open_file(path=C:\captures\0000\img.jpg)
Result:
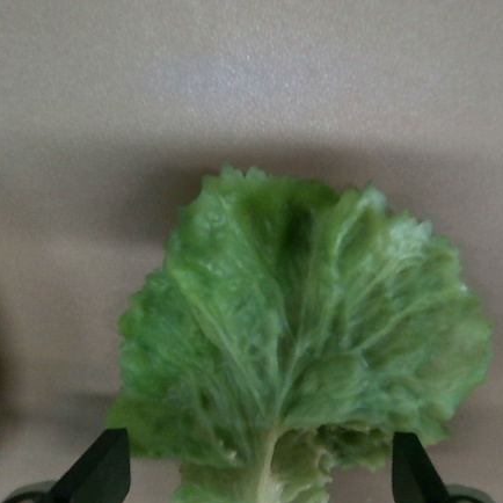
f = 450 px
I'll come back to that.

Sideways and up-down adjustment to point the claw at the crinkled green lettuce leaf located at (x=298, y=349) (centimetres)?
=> right: 1.2 cm / up: 4.0 cm
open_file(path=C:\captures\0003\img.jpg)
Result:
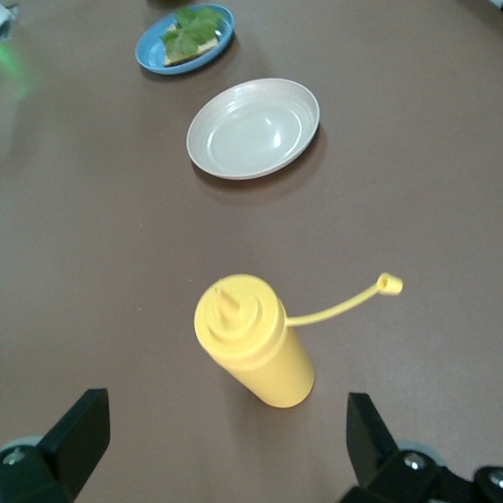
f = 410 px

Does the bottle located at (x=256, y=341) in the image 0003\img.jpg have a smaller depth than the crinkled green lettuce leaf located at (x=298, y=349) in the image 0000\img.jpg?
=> no
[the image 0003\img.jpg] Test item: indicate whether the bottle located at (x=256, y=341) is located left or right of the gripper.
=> right
